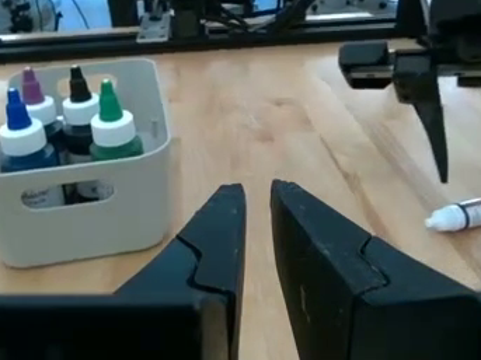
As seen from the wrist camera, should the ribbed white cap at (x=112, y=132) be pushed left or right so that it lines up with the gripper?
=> right
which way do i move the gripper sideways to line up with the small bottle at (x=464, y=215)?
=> right
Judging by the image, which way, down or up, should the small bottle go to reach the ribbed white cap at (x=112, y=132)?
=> up
